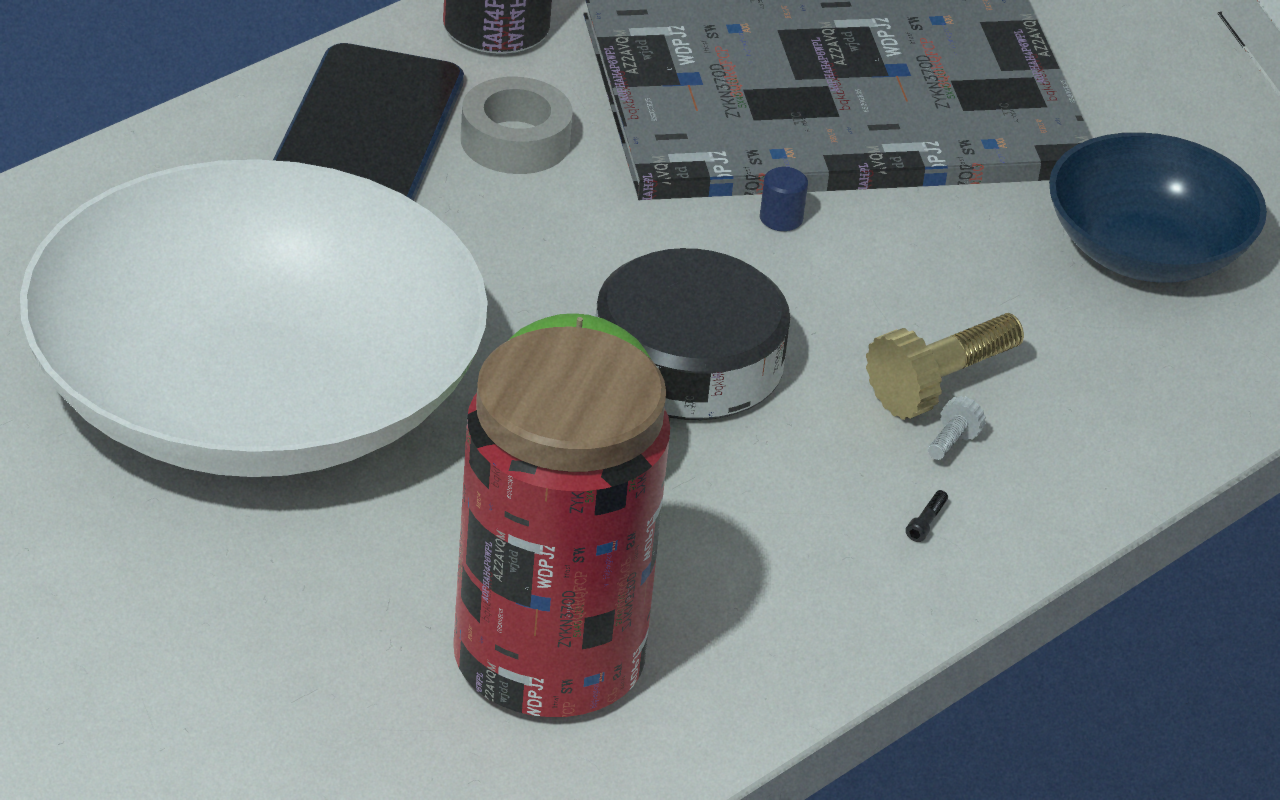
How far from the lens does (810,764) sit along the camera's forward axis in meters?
1.416

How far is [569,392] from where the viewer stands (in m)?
1.340

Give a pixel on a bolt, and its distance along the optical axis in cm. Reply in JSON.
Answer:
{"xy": [923, 366], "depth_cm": 154.7}

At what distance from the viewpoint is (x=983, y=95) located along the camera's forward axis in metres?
1.744

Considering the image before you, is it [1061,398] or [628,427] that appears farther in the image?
[1061,398]

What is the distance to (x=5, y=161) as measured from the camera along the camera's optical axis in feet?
9.681

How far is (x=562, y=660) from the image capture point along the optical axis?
1.385 meters

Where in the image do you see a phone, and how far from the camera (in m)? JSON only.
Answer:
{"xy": [373, 115], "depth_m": 1.697}

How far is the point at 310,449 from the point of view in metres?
1.452

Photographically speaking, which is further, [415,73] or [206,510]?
[415,73]

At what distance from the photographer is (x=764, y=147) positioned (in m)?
1.697

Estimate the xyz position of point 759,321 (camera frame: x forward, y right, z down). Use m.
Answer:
(1.558, 0.052, -0.034)

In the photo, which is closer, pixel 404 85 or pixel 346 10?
pixel 404 85

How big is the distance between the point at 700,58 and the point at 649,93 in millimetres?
41

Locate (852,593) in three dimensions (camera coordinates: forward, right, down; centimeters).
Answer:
(148.2, 8.8, 8.0)

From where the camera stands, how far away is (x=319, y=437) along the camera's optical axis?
1523 mm

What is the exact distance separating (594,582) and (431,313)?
0.790 ft

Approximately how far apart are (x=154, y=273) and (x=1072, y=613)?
42.9cm

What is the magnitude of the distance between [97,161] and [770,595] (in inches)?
16.08
